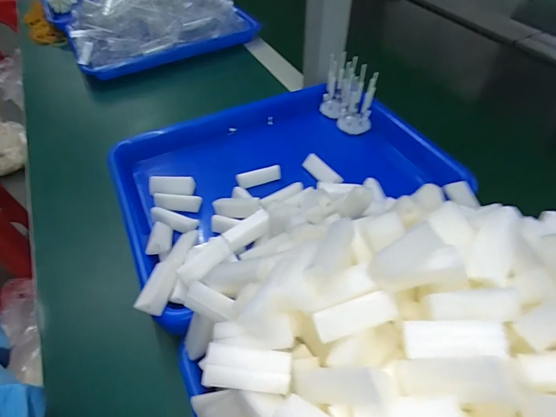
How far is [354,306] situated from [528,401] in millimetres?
84

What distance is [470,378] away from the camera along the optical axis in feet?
0.544

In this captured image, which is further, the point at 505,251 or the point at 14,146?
the point at 14,146

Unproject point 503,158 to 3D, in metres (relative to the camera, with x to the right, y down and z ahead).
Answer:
(0.799, -0.176, 1.306)

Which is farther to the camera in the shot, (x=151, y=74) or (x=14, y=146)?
(x=14, y=146)

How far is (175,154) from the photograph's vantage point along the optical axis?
43.9cm

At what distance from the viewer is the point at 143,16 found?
2.091ft

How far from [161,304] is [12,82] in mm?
1645

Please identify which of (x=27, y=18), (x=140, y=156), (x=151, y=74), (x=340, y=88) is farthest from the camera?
(x=27, y=18)

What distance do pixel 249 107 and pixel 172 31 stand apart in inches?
12.56

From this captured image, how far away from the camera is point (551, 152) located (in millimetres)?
1239

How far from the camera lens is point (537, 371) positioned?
0.567ft

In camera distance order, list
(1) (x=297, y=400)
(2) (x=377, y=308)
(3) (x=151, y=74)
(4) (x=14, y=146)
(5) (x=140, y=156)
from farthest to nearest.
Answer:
(4) (x=14, y=146), (3) (x=151, y=74), (5) (x=140, y=156), (2) (x=377, y=308), (1) (x=297, y=400)

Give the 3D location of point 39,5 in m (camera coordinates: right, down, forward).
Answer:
(-0.543, -0.461, 0.798)

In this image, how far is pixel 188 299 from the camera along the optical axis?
0.821 ft

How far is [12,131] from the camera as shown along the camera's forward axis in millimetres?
1672

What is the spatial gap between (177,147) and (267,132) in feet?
0.391

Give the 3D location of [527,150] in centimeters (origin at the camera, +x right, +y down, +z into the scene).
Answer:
(85.7, -19.9, 127.1)

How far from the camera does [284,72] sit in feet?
2.351

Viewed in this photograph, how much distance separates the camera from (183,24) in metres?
0.665

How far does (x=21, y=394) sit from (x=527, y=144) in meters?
1.498

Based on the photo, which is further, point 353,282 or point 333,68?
point 333,68

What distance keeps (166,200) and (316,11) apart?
298 mm
